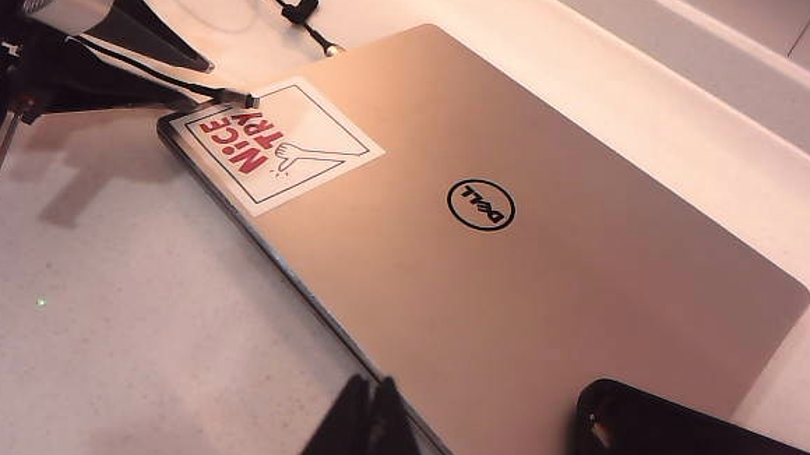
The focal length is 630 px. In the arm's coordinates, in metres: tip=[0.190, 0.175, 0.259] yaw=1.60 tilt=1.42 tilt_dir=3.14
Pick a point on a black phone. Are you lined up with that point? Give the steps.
Black phone: at (636, 441)
Where the gripper would land if lowered straight down: below the image
Gap right in the image ~ 0.128 m
Gap up in the image ~ 0.081 m
Image right, in the arm's axes = (cos(yaw), sin(yaw)) = (cos(1.60), sin(1.60)) = (-0.029, 1.000)
Image up, in the arm's axes = (-sin(yaw), cos(yaw)) = (-1.000, -0.029)
Move = gap right * image right + gap up * image up = 0.128 * (-0.029, 1.000) + 0.081 * (-1.000, -0.029) = (-0.085, 0.126) m
Goal = tip + move = (0.190, 0.175) + (-0.085, 0.126) = (0.105, 0.301) m
Length of the move = sqrt((-0.085)**2 + 0.126**2) = 0.152 m
Lined up (within 0.02 m)? 0.152 >= 0.02, so no
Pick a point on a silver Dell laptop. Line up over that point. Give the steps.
Silver Dell laptop: at (499, 264)
Where the gripper would land if lowered straight down: below the image
Gap right in the image ~ 0.076 m
Gap up in the image ~ 0.172 m
Image right, in the arm's axes = (cos(yaw), sin(yaw)) = (cos(1.60), sin(1.60)) = (-0.029, 1.000)
Image up, in the arm's axes = (-sin(yaw), cos(yaw)) = (-1.000, -0.029)
Move = gap right * image right + gap up * image up = 0.076 * (-0.029, 1.000) + 0.172 * (-1.000, -0.029) = (-0.174, 0.071) m
Goal = tip + move = (0.190, 0.175) + (-0.174, 0.071) = (0.016, 0.246) m
Length of the move = sqrt((-0.174)**2 + 0.071**2) = 0.188 m
Lined up before the move (within 0.02 m)? 0.188 >= 0.02, so no
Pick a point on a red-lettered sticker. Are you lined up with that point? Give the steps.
Red-lettered sticker: at (278, 151)
Where the gripper would land if lowered straight down: below the image
Gap right in the image ~ -0.052 m
Gap up in the image ~ 0.234 m
Image right, in the arm's axes = (cos(yaw), sin(yaw)) = (cos(1.60), sin(1.60)) = (-0.029, 1.000)
Image up, in the arm's axes = (-sin(yaw), cos(yaw)) = (-1.000, -0.029)
Move = gap right * image right + gap up * image up = -0.052 * (-0.029, 1.000) + 0.234 * (-1.000, -0.029) = (-0.232, -0.059) m
Goal = tip + move = (0.190, 0.175) + (-0.232, -0.059) = (-0.042, 0.116) m
Length of the move = sqrt((-0.232)**2 + (-0.059)**2) = 0.239 m
Lined up (within 0.02 m)? 0.239 >= 0.02, so no
